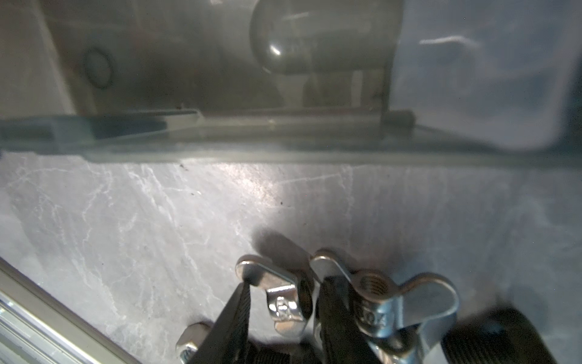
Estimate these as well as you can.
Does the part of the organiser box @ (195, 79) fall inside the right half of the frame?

No.

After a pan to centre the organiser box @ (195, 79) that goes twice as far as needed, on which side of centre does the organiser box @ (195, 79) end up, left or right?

Right.

